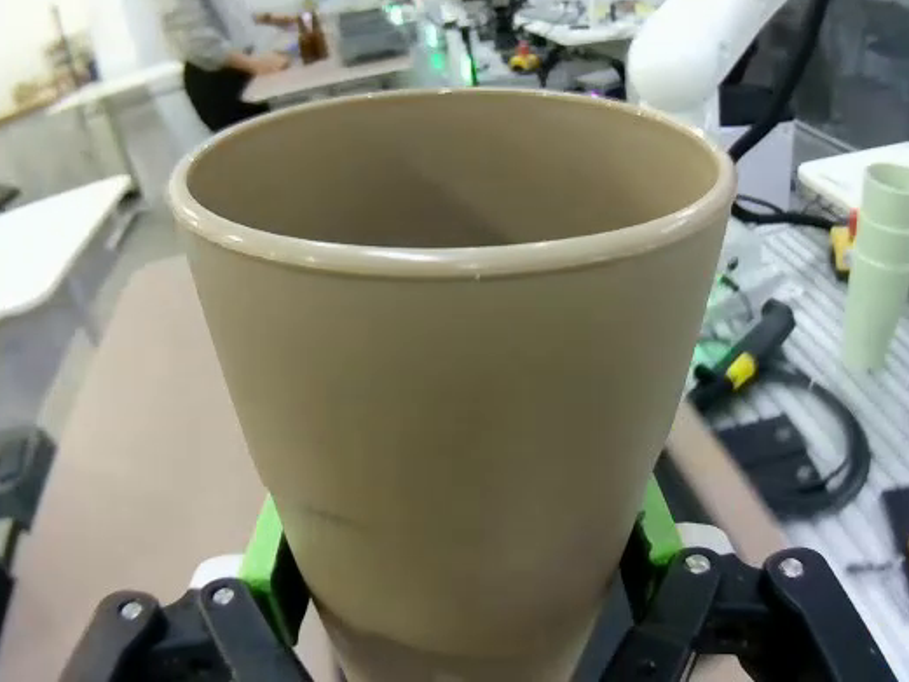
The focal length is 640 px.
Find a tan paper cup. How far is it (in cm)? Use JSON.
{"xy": [452, 285], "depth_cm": 5.8}
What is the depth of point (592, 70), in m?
2.895
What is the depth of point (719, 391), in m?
0.649
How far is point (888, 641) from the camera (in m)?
0.374
